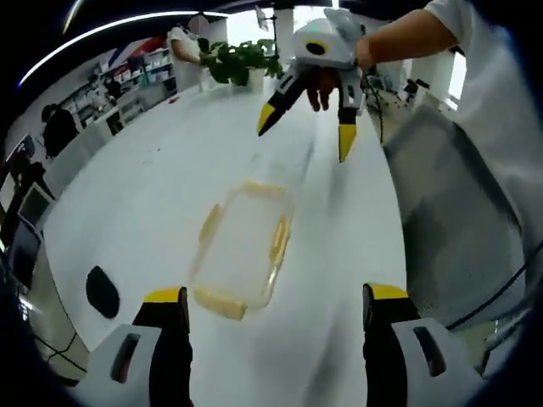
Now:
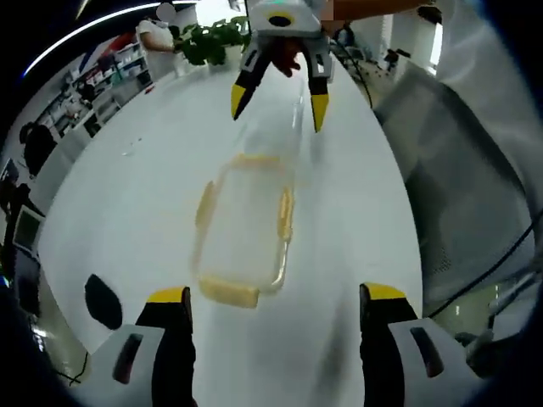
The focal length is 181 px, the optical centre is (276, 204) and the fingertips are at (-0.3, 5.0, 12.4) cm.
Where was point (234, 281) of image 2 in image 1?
[225, 294]
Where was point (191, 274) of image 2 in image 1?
[188, 282]
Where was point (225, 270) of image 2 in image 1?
[219, 284]
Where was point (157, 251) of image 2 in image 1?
[161, 256]
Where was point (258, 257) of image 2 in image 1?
[250, 276]
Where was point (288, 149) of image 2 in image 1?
[294, 181]
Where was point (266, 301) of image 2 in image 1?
[253, 316]
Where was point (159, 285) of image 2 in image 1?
[158, 284]
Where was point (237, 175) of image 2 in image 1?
[243, 200]
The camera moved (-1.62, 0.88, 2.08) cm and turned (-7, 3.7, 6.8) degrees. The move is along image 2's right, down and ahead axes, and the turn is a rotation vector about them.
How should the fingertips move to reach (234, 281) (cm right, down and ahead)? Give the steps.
In image 1: (225, 294)
Lens distortion: too large to triangulate
Depth: about 18.0 cm
Right of the camera: about -4.6 cm
Down from the camera: about 8.3 cm
From the fingertips = (right, down, depth) - fingertips = (-4.6, 8.3, 18.0) - (-0.3, 5.0, 12.4) = (-4.3, 3.3, 5.6) cm
Would closing now pinch that exact spot? no
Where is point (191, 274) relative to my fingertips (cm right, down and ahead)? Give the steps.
In image 1: (188, 282)
Lens distortion: too large to triangulate
Depth: about 18.5 cm
Right of the camera: about -10.0 cm
Down from the camera: about 8.2 cm
From the fingertips = (right, down, depth) - fingertips = (-10.0, 8.2, 18.5) - (-0.3, 5.0, 12.4) = (-9.7, 3.2, 6.1) cm
Would closing now pinch that exact spot? no
